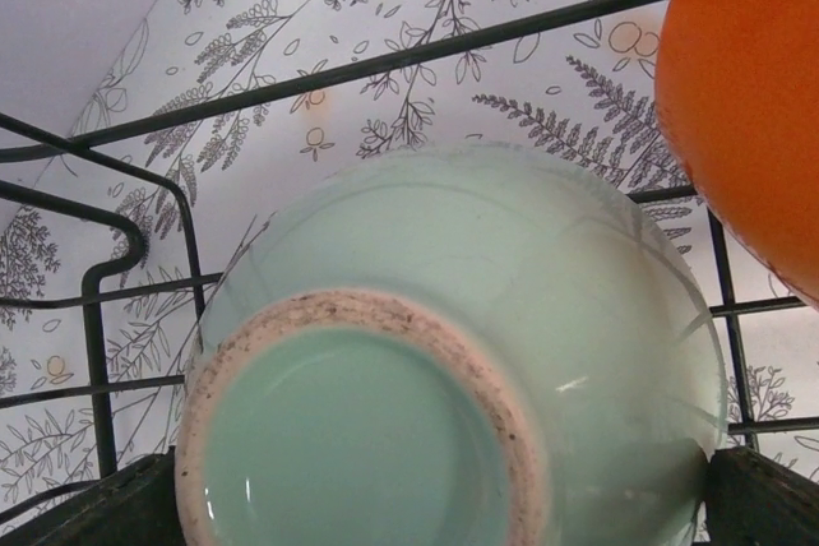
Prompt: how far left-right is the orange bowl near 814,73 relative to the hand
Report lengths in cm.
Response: Right by 4.0 centimeters.

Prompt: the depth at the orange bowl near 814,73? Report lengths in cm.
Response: Approx. 6.0 centimeters.

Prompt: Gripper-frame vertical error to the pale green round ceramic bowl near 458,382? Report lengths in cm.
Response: Up by 2.9 centimeters.

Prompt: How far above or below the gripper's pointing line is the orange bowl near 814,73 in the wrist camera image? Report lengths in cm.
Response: Up by 6.7 centimeters.

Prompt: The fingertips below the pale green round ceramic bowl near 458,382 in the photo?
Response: Yes.

